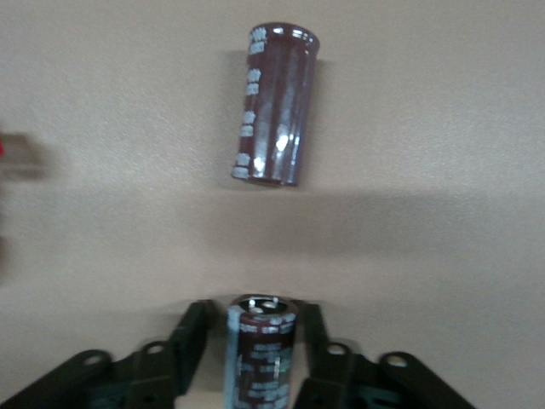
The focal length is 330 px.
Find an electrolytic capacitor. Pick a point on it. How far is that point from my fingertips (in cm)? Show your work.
Where the fingertips would meet: pixel (254, 333), depth ≈ 16.4 cm
Electrolytic capacitor: pixel (260, 354), depth ≈ 13.3 cm
Forward = object depth - fingertip depth = 13.3 - 16.4 = -3.1 cm
Right of the fingertips ≈ 0.4 cm
Down from the fingertips ≈ -0.3 cm
Total distance = √(forward² + right² + down²) = √((-3.1)² + 0.4² + (-0.3)²) = 3.1 cm
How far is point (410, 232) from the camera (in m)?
0.161
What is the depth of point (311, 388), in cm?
8.9
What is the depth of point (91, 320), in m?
0.157
